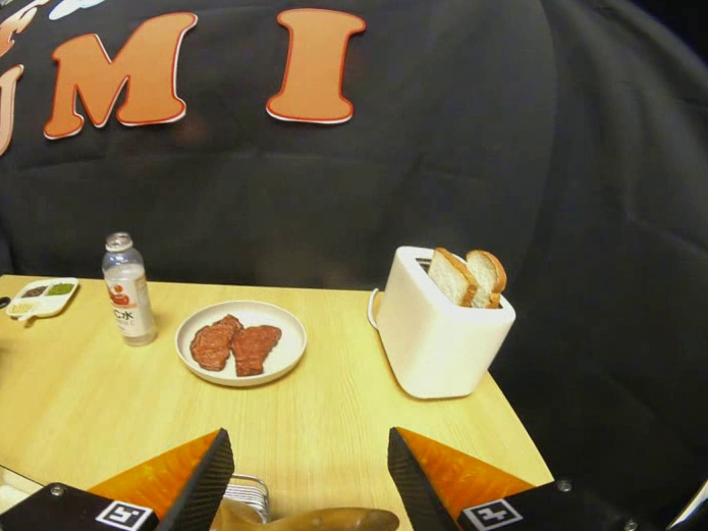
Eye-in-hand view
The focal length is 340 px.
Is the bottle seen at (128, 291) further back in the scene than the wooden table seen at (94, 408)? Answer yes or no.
yes
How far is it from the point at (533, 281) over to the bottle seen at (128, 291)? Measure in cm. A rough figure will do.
approximately 80 cm
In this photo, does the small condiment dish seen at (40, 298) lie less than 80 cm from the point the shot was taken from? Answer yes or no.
yes
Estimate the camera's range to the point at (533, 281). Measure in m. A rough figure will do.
approximately 0.70 m
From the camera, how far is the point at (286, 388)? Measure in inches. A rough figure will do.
approximately 16 in
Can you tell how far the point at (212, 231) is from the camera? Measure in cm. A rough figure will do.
approximately 62 cm
